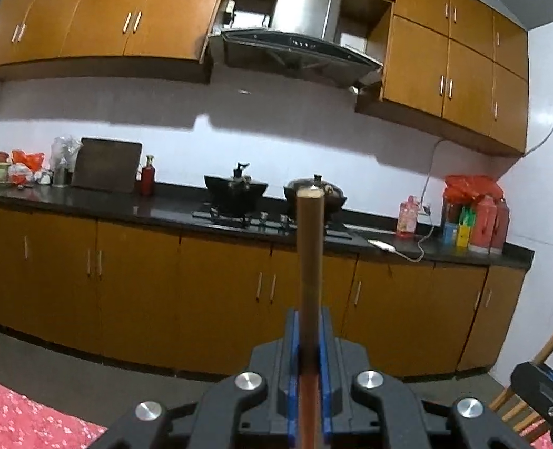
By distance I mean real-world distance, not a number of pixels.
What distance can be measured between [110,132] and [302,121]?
116.0cm

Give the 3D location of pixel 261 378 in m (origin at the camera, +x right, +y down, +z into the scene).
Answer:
(-0.005, 0.040, 0.078)

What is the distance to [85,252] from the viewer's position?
1.240 m

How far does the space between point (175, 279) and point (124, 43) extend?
118.8 centimetres

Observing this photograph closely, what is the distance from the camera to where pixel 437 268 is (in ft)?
4.724

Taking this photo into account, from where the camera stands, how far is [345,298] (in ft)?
4.608

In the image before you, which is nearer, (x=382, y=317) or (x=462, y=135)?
(x=382, y=317)

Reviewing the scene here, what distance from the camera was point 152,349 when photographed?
4.411 ft

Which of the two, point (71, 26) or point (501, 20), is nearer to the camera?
point (71, 26)

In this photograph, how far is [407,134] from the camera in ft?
6.298

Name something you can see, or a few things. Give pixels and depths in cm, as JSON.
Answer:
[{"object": "white wall", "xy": [109, 116], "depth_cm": 170.5}]

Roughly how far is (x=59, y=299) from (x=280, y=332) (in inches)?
42.28

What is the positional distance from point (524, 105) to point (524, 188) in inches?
23.05

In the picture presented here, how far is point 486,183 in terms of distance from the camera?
1822 millimetres

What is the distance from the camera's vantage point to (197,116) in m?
1.770

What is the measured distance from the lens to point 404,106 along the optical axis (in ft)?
5.047

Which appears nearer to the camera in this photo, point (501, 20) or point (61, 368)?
point (61, 368)

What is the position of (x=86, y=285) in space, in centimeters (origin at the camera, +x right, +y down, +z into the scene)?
(-86.5, 25.9, 126.1)
